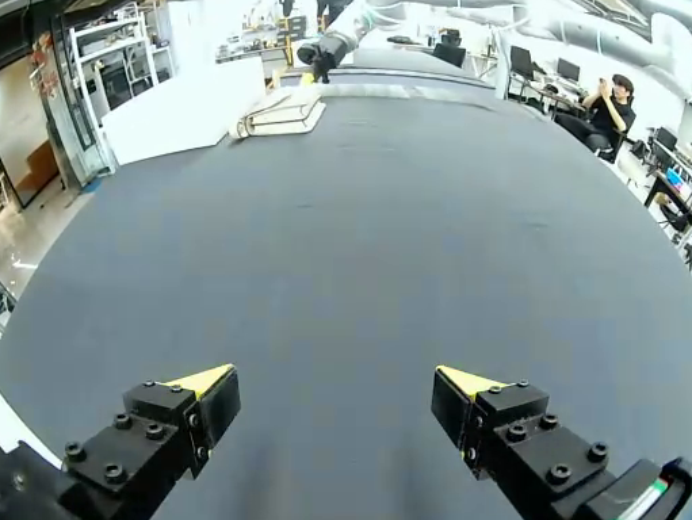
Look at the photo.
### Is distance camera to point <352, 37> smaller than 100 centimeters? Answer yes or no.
yes

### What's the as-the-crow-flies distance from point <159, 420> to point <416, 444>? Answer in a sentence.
I'd say 17.1 centimeters.

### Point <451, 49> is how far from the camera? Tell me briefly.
276.6 centimeters from the camera.

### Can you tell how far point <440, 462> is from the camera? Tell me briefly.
15.6 centimeters from the camera.

